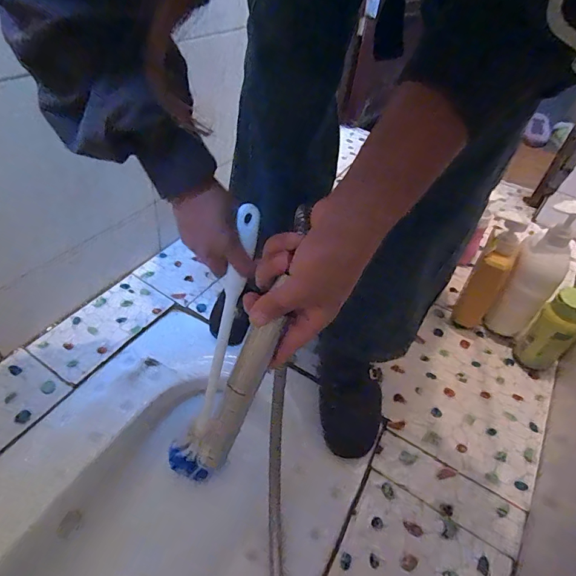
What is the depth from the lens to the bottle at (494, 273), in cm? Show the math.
Edges: (518, 217), (462, 328)
True size parallel to the image plane ≈ 21.1 cm
Apparent size = √((518 − 462)² + (328 − 217)²) = 124 px
Focal length ≈ 400 px
Distance from the camera = focal length × true size / apparent size = 400 × 21.1 / 124 = 68.1 cm
